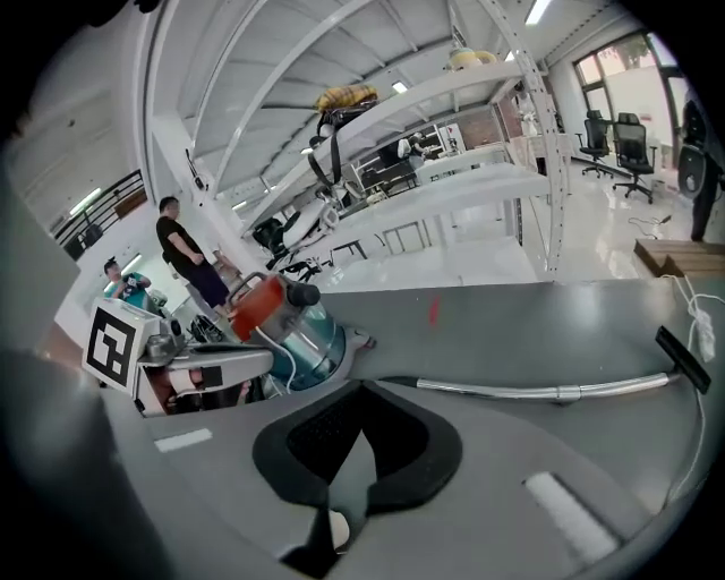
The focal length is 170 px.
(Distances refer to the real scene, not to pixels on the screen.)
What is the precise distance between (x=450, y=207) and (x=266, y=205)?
3.264 feet

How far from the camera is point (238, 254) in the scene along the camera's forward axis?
135.9 cm

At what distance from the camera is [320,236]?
107.9 cm

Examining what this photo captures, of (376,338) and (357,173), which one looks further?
(357,173)

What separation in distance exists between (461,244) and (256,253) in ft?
5.883

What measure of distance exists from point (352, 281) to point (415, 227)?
709 mm

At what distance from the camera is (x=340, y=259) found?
2.103 m

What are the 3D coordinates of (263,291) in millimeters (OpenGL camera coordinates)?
(-253, 1, -397)

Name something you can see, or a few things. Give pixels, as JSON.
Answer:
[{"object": "wand", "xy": [534, 391]}]

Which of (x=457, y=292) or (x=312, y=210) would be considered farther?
(x=312, y=210)

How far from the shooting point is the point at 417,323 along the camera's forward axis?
653mm

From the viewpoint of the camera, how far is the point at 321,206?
43.10 inches

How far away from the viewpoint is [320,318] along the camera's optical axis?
519 mm

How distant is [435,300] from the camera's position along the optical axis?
0.694 meters

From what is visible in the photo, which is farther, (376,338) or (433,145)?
(433,145)

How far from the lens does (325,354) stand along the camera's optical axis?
0.508m

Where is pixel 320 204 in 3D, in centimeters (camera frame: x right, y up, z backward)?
(-30.3, 61.5, -110.0)

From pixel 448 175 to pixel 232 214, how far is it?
1.790 m
